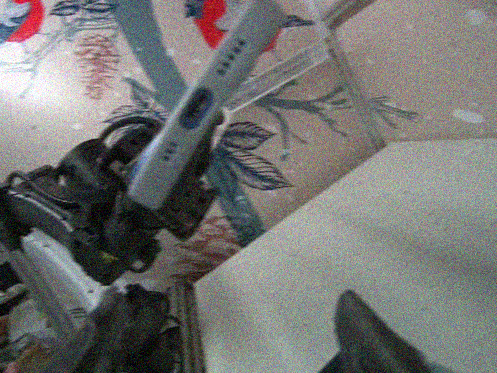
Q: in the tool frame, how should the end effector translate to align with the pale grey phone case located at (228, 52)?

left by 0.0 centimetres, up by 7.7 centimetres

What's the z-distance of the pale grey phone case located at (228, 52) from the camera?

around 7.2 centimetres

